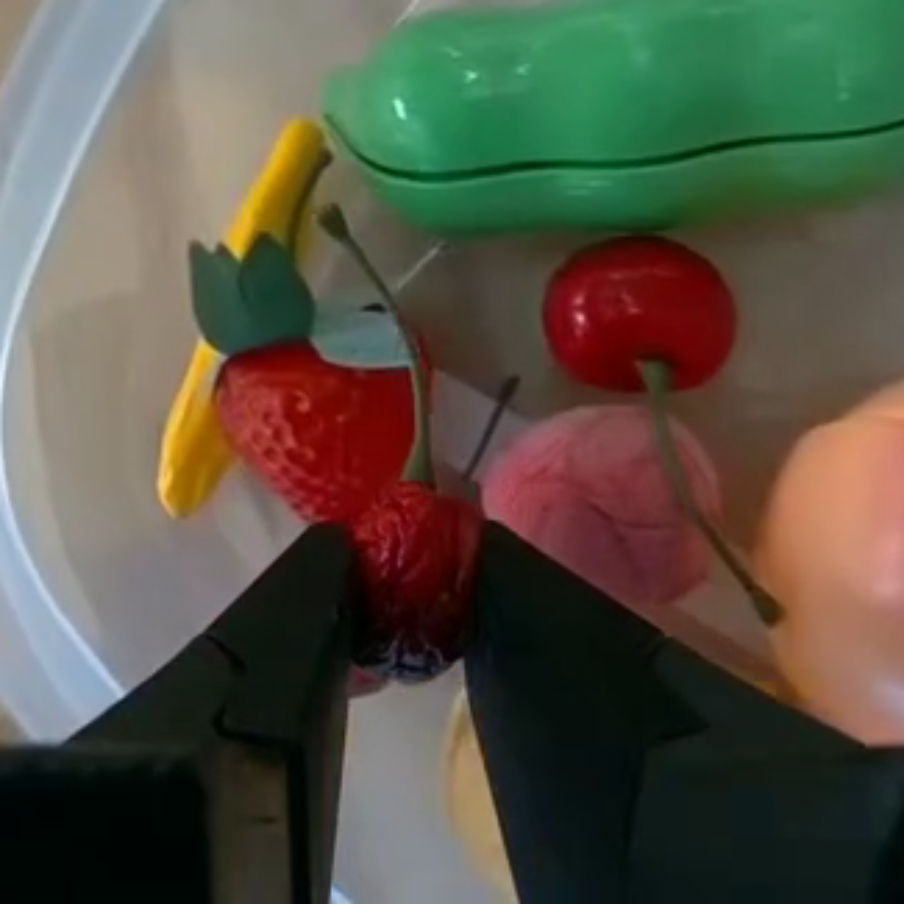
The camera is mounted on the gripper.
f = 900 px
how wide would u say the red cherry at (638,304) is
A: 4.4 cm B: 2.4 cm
B
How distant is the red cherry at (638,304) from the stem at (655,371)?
0.9 cm
